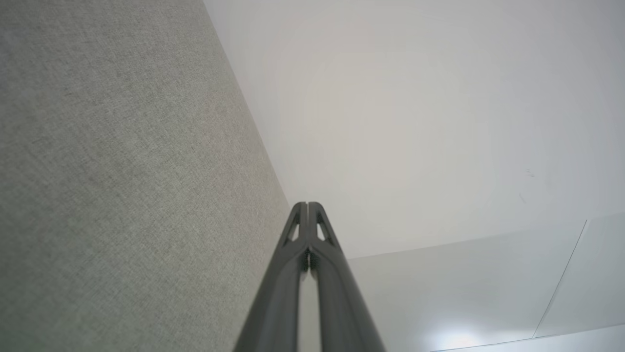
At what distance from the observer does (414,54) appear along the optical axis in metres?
0.498

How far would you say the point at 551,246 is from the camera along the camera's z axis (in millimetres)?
716

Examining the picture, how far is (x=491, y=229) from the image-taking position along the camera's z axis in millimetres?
706

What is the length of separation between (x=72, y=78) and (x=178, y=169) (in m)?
0.094

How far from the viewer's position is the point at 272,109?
1.992ft

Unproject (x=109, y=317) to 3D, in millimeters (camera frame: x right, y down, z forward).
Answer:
(-119, 88, 133)

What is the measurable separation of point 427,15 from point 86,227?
0.572 meters

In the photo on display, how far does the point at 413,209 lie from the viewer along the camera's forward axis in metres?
0.718

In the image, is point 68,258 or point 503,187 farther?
point 503,187

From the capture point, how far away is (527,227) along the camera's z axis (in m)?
0.684

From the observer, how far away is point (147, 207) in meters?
0.172

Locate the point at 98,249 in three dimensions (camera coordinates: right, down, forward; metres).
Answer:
(-0.126, 0.048, 0.135)

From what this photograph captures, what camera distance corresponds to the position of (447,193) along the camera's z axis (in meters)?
0.670

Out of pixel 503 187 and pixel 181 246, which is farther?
pixel 503 187

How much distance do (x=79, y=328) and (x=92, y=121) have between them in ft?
0.390

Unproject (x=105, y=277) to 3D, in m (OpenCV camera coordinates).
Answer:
(-0.123, 0.065, 0.136)

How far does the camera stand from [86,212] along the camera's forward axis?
0.133 meters

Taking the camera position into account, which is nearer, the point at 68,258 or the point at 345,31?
the point at 68,258

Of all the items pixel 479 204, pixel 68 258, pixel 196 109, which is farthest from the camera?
pixel 479 204

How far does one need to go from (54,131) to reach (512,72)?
2.186 ft

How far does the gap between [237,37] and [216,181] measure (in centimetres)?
41.4

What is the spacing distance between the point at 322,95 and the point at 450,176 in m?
0.404

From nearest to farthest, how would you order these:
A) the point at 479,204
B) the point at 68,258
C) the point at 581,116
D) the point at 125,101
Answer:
the point at 68,258 < the point at 125,101 < the point at 581,116 < the point at 479,204
